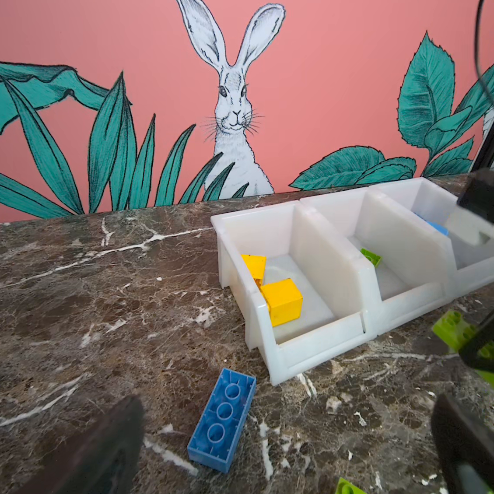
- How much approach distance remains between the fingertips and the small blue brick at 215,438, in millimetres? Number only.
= 78
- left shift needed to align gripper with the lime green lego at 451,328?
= No
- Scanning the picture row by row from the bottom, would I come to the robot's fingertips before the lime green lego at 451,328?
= Yes
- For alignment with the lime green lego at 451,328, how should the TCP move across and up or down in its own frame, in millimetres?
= 151 right, then 94 down
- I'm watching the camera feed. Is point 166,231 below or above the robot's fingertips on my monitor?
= Above
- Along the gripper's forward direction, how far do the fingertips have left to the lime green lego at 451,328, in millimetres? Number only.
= 139
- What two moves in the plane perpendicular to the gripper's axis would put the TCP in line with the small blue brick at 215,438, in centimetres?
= 5.1 left, then 13.9 down
